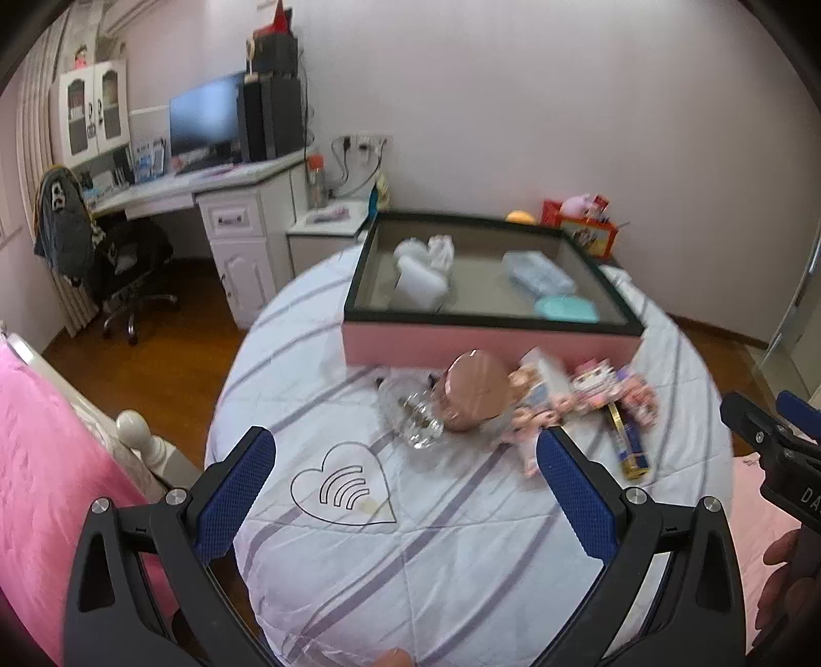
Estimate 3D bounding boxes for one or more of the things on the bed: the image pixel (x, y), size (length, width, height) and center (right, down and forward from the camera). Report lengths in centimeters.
rose gold round jar: [475, 389]; [4.5, 3.8, 5.5]; [4.0, 4.9, 20.7] cm

